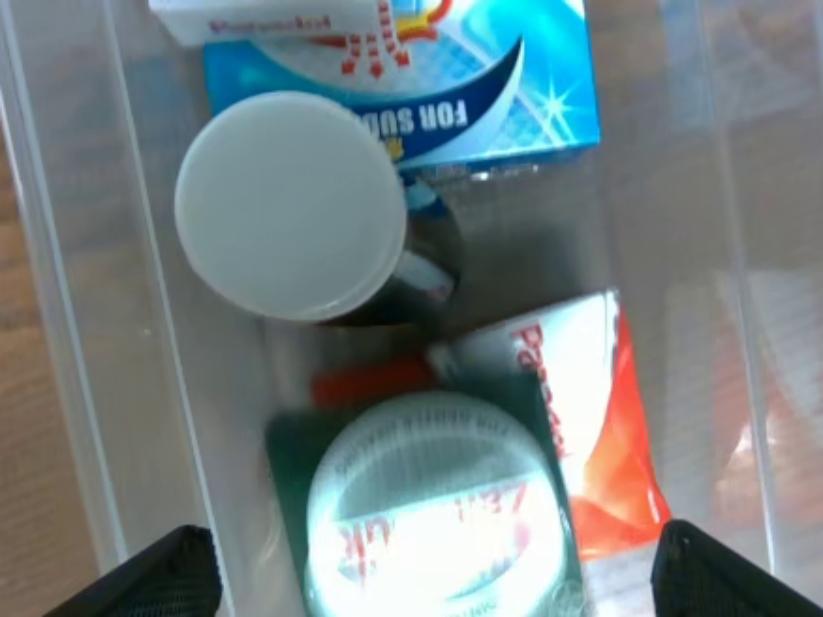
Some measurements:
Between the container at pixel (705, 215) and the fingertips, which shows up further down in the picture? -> the fingertips
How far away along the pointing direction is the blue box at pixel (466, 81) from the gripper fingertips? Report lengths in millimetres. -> 102mm
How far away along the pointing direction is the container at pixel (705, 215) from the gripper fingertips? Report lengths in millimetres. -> 123mm
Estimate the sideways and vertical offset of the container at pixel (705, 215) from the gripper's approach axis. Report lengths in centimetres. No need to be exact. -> 9cm to the right / 2cm up
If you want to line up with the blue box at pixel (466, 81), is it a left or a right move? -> right
